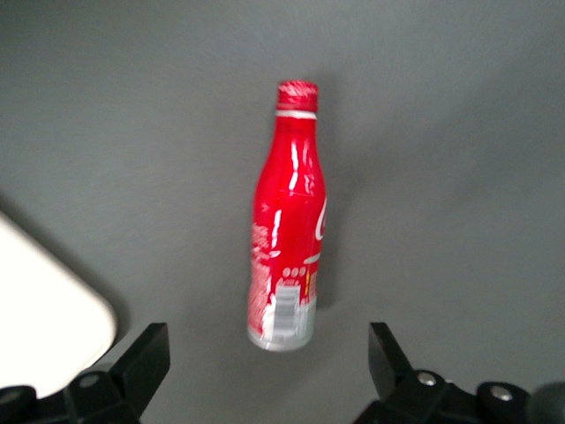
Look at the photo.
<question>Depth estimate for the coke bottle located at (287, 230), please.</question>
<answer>19.9 cm</answer>
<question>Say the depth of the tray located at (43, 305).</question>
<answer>27.6 cm</answer>
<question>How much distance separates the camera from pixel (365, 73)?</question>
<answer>24.2 cm</answer>
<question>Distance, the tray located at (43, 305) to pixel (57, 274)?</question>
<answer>3.1 cm</answer>
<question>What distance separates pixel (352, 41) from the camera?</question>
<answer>23.7 cm</answer>
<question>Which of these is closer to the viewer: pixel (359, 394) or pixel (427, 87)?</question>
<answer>Pixel (427, 87)</answer>
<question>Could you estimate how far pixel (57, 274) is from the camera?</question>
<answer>27.1 cm</answer>
